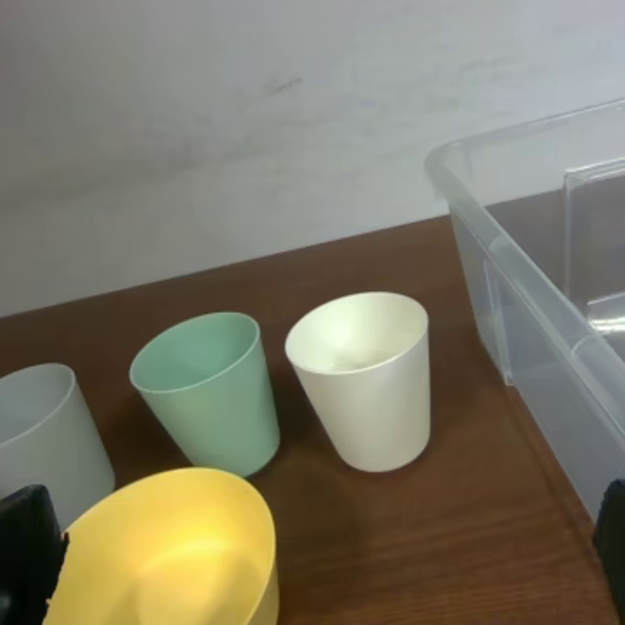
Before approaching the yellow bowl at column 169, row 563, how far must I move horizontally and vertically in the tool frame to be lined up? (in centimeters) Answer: The gripper should go 8.7 cm left and 17.6 cm down.
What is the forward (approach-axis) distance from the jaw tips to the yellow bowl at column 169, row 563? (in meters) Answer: Roughly 0.137 m ahead of the tips.
